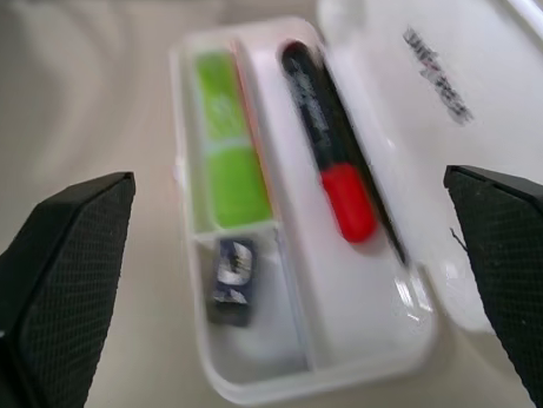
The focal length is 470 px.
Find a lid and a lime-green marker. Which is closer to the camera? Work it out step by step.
Lid: pixel (452, 70), depth ≈ 16.6 cm
Lime-green marker: pixel (238, 193), depth ≈ 19.9 cm
Depths: 16.6 < 19.9
Closer to the camera: lid
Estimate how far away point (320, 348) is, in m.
0.161
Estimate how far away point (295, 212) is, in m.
0.197
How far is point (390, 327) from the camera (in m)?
0.165
